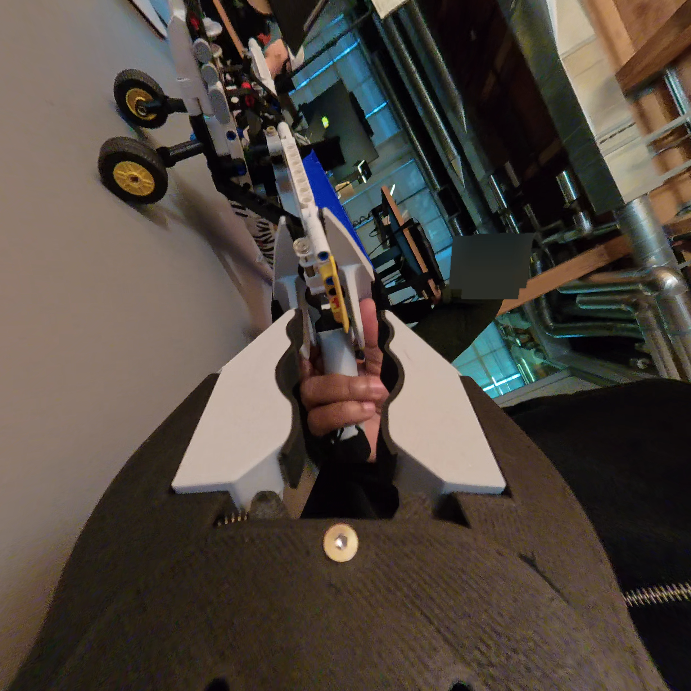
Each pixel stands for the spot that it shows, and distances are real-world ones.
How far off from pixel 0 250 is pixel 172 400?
0.075m

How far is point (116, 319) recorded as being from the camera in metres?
0.124

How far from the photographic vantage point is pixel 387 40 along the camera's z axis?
15.862ft

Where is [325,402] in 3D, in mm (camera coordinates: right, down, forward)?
(-13, 39, 197)

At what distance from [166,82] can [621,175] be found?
3.005 metres

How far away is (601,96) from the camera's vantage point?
205.9 cm

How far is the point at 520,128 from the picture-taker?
3.579 m

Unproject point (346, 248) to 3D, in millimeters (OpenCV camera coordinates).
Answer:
(1, -55, 163)

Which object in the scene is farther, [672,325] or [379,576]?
[672,325]

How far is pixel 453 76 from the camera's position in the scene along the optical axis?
4.258m

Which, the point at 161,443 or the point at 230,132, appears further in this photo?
the point at 230,132

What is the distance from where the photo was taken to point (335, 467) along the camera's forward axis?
0.239 meters

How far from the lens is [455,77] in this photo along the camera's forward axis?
425.8 cm

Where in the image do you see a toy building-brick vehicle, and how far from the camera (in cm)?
(224, 123), 15.2 cm

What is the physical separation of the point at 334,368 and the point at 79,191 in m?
0.164

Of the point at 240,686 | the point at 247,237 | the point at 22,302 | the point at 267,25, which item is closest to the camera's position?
the point at 240,686

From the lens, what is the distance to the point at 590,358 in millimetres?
3571

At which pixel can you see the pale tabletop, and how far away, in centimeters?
(75, 299), 11.1 centimeters

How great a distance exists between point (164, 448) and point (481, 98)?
557.3 centimetres
